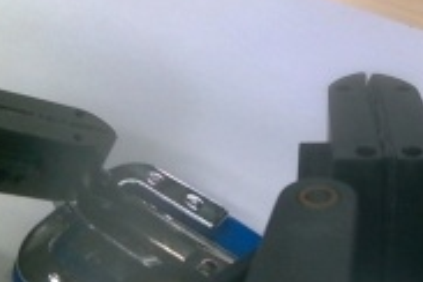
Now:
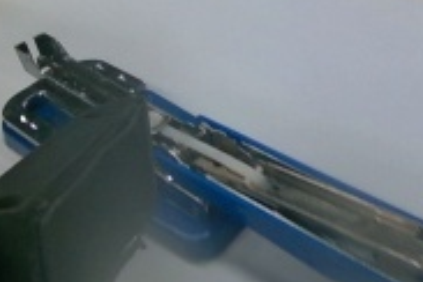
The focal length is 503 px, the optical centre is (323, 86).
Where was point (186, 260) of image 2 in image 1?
out of view
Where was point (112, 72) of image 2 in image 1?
[173, 189]
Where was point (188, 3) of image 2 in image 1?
[234, 59]
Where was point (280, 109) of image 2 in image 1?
hidden
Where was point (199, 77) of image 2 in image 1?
[279, 183]
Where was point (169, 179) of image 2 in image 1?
out of view
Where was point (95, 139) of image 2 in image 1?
on the gripper
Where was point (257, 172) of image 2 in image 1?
out of view
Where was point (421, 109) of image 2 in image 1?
out of view
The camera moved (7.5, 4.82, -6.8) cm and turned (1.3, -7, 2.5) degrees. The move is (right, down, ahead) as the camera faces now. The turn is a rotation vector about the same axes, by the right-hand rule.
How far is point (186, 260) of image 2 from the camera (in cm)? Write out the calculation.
Same point in image 1: out of view, so can't triangulate
Depth ≈ 18.2 cm
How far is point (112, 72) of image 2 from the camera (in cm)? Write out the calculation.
Same point in image 1: (173, 189)
Lens distortion: small
Without the rotation = (173, 189) rotated by (-1.3, 7, -2.5) degrees = (242, 203)
Disparity in y = 203 − 72 = 131 px
Pixels from centre = 203 − 86 = 117 px
Depth = (focal length × move down − pixels from centre × move ahead) ÷ disparity = (503 × 4.82 − 117 × (-6.8)) ÷ 131 = (2424.46 − (-795.6)) ÷ 131 = 3220.06 ÷ 131 = 24.6 cm
